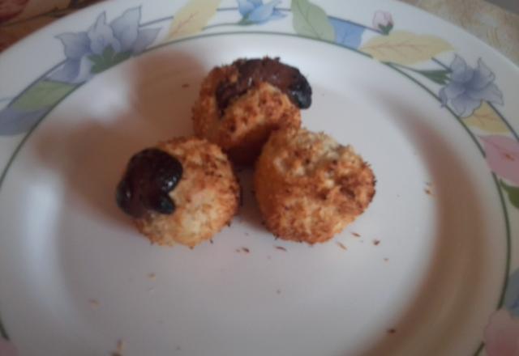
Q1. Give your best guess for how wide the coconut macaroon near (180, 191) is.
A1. Roughly 40 millimetres.

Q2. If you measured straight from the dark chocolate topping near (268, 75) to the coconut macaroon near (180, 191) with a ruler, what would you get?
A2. Roughly 55 millimetres.

